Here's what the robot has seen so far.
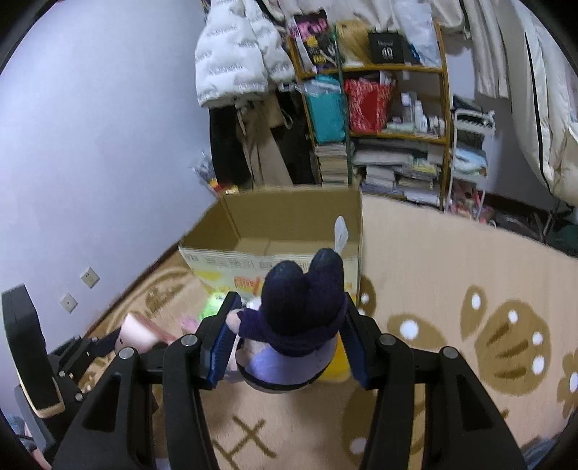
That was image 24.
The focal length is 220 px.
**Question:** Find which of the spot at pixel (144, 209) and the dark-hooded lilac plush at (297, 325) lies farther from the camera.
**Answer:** That would be the spot at pixel (144, 209).

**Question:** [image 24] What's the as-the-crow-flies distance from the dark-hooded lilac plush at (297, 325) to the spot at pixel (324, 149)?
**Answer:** It comes to 108.5 cm.

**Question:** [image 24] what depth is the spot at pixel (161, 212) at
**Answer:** Somewhere near 110.1 cm.

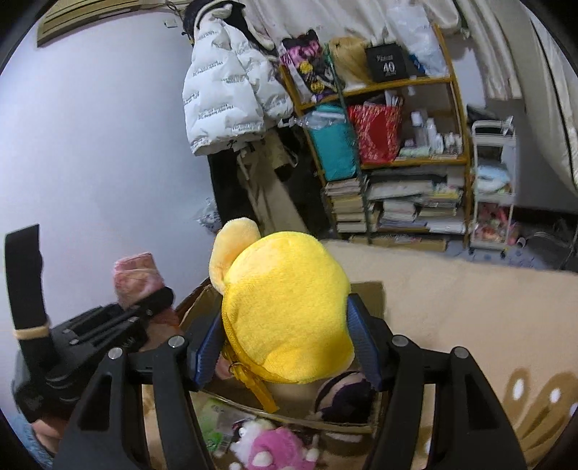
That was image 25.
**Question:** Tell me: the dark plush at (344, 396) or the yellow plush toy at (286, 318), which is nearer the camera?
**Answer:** The yellow plush toy.

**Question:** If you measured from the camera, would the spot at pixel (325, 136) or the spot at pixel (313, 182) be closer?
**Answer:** The spot at pixel (325, 136) is closer to the camera.

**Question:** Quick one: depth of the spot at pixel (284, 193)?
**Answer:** The camera is 106.1 cm from the spot at pixel (284, 193).

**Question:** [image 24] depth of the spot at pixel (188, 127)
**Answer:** I'd say 106.8 cm.

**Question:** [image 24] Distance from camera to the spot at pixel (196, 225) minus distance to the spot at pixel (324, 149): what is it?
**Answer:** That's about -70.8 cm.

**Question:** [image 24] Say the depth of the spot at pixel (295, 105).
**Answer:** 109.7 cm from the camera.

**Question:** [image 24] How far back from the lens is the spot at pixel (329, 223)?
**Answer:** That's 36.3 cm.

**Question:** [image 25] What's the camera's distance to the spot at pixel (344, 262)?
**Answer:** The spot at pixel (344, 262) sits about 44.1 cm away.

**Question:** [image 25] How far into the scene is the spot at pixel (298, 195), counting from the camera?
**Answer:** 112.9 cm.

